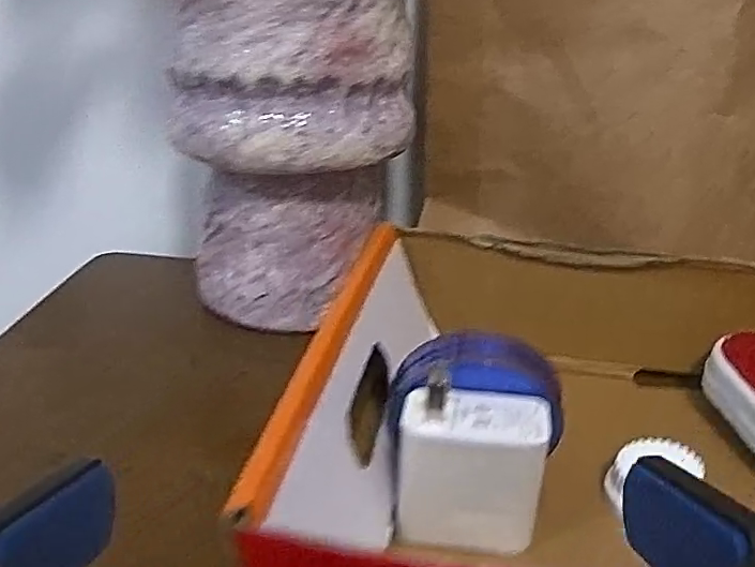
> What is the direct line distance between the cardboard box located at <628, 331> and the white charger located at <472, 452>?
Options: 264 mm | 99 mm | 430 mm | 162 mm
162 mm
> Give your best guess for how wide the white charger is.
Options: 50 mm | 14 mm | 7 mm | 26 mm
50 mm
> Could you check which is nearer to the camera, the white charger or the cardboard box located at <628, 331>?
Options: the white charger | the cardboard box
the white charger
